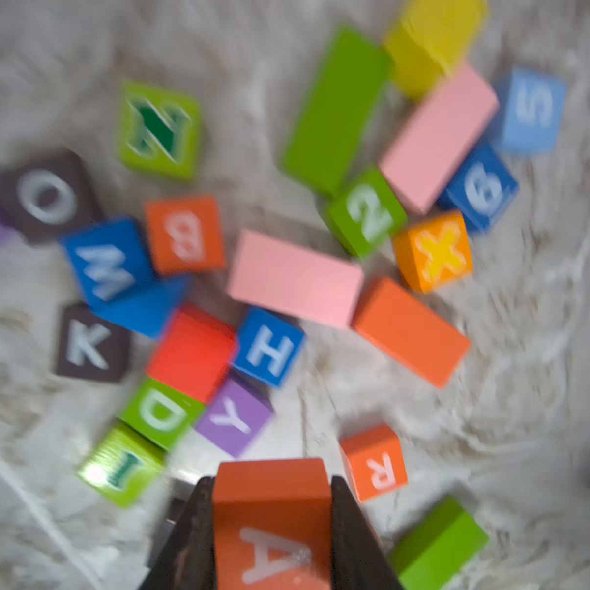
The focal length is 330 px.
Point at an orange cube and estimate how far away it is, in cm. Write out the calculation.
Pixel: (185, 236)
Opposite edges: (148, 239), (221, 231)
Apparent size = √((221 − 148)² + (239 − 231)²) = 73 px
Physical size ≈ 3.1 cm
Distance from the camera = focal length × physical size ÷ apparent size = 330 × 3.1 ÷ 73 = 14.0 cm
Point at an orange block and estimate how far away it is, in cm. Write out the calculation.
Pixel: (270, 496)
Opposite edges: (213, 524), (331, 524)
Apparent size = 331 − 213 = 118 px
Physical size ≈ 2.8 cm
Distance from the camera = focal length × physical size ÷ apparent size = 330 × 2.8 ÷ 118 = 7.8 cm
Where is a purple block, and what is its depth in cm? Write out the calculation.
Pixel: (238, 414)
Opposite edges: (214, 443), (253, 392)
Apparent size = √((253 − 214)² + (443 − 392)²) = 64 px
Physical size ≈ 3.1 cm
Distance from the camera = focal length × physical size ÷ apparent size = 330 × 3.1 ÷ 64 = 16.0 cm
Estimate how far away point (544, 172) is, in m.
0.184
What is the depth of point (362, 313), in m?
0.165
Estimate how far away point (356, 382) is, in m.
0.186
